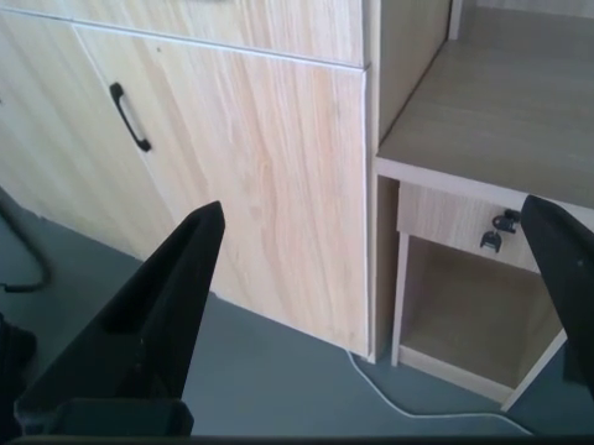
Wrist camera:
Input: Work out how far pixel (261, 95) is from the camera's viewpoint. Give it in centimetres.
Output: About 51.0 cm.
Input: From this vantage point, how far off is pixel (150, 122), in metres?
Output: About 0.656 m.
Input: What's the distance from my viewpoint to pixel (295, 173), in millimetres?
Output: About 582 mm.
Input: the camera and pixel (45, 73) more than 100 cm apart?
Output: No.
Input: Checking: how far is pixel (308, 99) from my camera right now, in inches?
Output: About 18.8 in.
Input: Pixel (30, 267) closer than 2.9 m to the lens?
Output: Yes.
